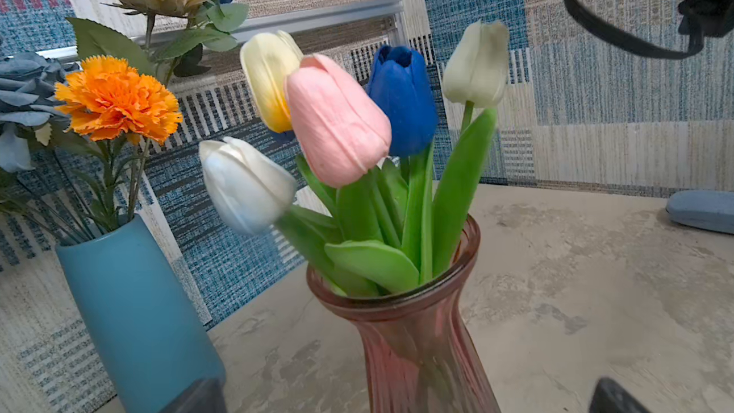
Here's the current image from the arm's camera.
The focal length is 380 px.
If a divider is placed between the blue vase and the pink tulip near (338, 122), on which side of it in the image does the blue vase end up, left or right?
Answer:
left
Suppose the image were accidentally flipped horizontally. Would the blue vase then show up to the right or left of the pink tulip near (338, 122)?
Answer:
right
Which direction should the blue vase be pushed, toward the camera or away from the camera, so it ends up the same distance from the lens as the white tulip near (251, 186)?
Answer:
toward the camera
